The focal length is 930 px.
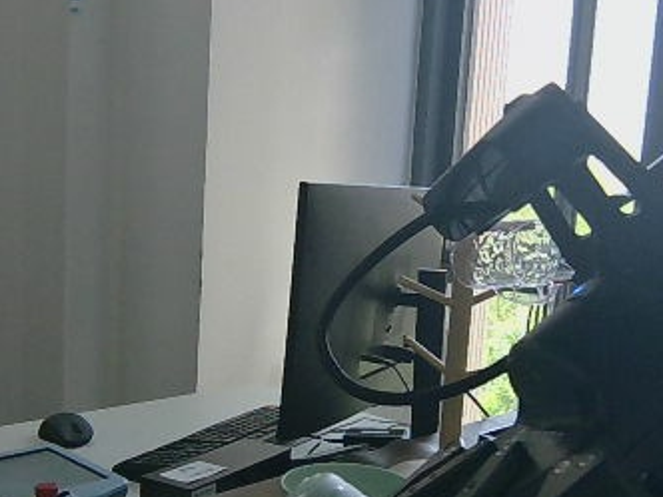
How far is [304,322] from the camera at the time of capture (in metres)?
1.125

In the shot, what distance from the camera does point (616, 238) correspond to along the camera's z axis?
0.926 ft

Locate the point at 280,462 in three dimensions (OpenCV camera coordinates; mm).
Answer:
(-72, 302, 1293)

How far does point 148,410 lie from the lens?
1757 mm

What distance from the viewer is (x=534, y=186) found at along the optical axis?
28.9 cm

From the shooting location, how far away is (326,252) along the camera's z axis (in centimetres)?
115.8

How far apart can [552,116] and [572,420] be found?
0.303 feet

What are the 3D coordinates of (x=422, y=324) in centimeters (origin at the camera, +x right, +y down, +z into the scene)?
(13.1, 10.9, 132.8)

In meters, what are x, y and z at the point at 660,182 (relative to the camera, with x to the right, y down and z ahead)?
(0.104, -0.021, 0.296)

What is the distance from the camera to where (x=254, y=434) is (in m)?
1.530

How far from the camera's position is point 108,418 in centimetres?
169.0

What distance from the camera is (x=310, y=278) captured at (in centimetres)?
112.8

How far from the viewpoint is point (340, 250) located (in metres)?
1.191
